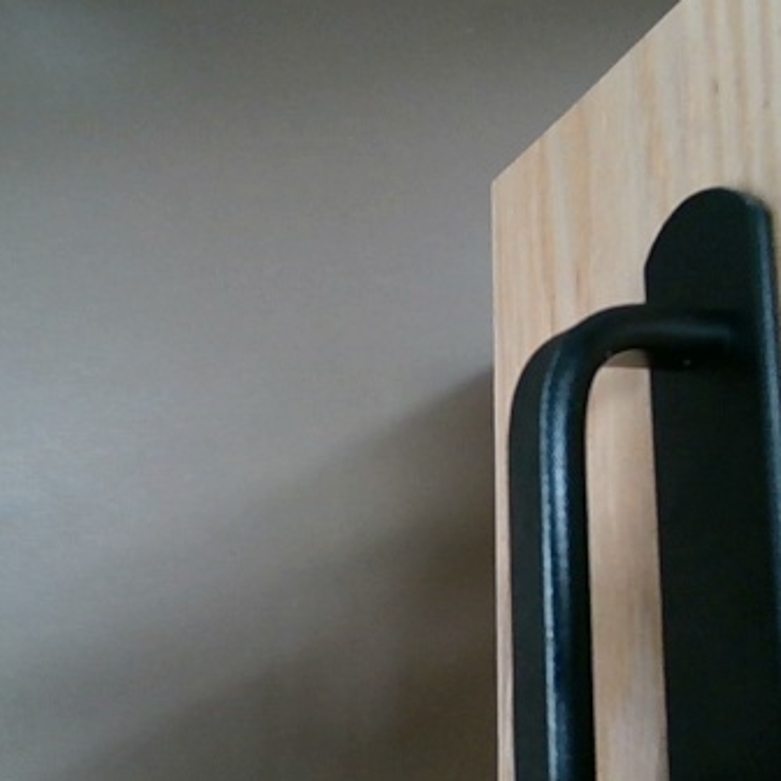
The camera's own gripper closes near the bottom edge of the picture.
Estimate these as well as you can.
How far would the fingers have to move in a straight line to touch the thin black bar handle @ (x=552, y=665)? Report lengths in centimetres.
Answer:
Approximately 6.8 cm
